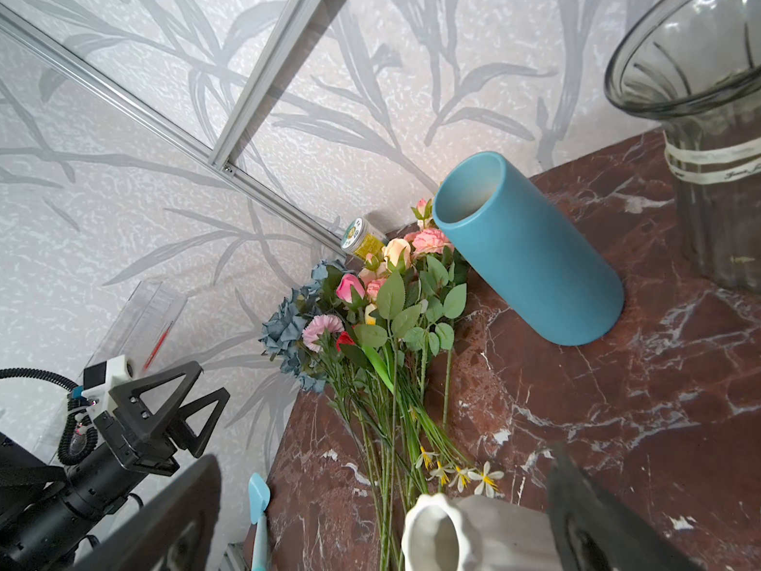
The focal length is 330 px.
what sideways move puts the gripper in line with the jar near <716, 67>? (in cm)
Close to 20.9 centimetres to the right.

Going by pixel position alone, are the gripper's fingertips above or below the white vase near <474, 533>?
In the image, the gripper's fingertips are above the white vase near <474, 533>.

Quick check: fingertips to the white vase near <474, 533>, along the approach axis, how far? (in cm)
4.8 centimetres forward.

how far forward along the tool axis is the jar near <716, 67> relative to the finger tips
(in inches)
7.0 inches.

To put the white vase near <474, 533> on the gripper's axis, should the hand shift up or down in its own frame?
Move the gripper down.

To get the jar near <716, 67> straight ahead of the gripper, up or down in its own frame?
Shift up.

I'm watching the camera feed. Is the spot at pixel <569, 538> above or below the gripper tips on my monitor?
The spot at pixel <569, 538> appears below the gripper tips in the photo.

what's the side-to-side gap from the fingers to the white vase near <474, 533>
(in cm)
Roughly 5.4 centimetres to the right.

